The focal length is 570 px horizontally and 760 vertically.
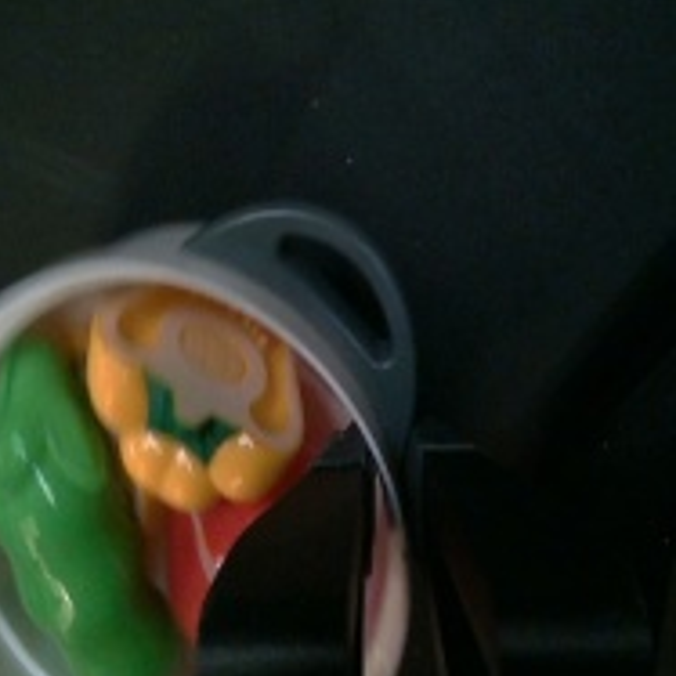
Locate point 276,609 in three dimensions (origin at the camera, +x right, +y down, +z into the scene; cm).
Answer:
(-0.8, 2.6, 7.2)

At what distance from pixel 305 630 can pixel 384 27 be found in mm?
114

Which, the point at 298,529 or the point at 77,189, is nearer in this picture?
the point at 298,529

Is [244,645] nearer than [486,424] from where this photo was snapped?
Yes

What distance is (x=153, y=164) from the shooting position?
0.16m

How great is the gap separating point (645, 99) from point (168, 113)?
0.405 feet

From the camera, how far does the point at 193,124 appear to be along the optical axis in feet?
0.51

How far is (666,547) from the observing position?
0.553 ft

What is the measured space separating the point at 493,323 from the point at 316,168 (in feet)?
0.19

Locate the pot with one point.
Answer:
[113,489]

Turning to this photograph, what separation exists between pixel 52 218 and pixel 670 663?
0.21 metres

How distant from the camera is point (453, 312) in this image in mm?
160

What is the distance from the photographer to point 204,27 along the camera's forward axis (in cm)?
14.8

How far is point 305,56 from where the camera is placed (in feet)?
0.48

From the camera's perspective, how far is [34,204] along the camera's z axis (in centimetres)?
16.5

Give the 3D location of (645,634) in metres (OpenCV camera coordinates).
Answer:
(0.039, 0.028, 0.068)

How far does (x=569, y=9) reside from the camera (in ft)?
0.45
